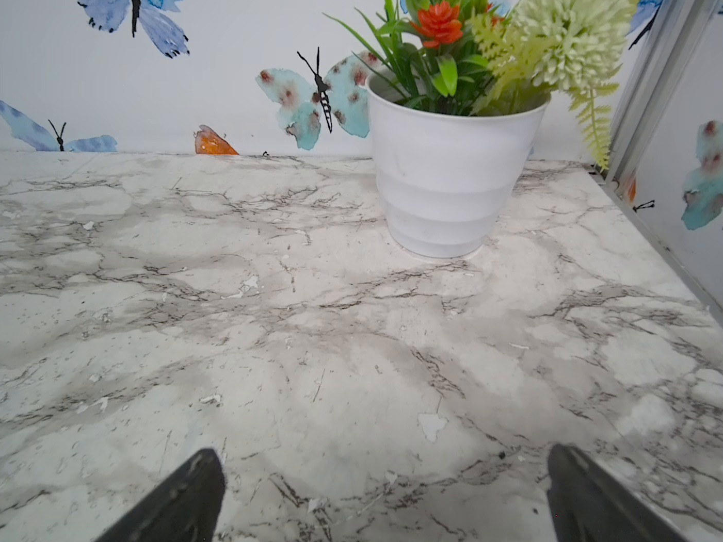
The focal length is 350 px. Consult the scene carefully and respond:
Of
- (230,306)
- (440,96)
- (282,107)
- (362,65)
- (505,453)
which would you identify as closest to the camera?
(505,453)

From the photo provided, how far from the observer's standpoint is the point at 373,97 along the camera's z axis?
0.23m

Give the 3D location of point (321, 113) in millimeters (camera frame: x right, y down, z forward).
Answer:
(-48, -180, 430)

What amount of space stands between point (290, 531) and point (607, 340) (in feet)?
0.72

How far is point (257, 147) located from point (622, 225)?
1.385 feet

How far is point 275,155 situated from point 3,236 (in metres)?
0.27

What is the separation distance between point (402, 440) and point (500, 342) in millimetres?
93

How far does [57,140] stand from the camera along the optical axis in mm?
468

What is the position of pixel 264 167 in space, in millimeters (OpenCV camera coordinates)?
(-110, -111, 404)

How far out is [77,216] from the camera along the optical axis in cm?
33.9

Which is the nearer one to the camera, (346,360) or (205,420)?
(205,420)

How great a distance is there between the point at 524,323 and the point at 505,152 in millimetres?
109

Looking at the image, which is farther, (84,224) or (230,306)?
(84,224)

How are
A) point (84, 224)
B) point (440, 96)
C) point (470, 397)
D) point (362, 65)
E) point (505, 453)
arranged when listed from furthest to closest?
point (362, 65) > point (84, 224) > point (440, 96) > point (470, 397) > point (505, 453)

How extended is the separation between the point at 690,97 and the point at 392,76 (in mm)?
329

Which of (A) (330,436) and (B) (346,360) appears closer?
(A) (330,436)

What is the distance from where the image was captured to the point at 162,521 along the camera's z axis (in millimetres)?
75

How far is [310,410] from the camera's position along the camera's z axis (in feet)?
0.64

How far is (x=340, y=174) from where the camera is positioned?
0.39 metres

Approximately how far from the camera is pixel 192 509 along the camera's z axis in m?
0.09

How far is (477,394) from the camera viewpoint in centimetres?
20.2

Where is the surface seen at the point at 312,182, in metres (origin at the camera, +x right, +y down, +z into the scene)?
(-0.052, -0.089, 0.379)

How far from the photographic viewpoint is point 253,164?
41.0cm
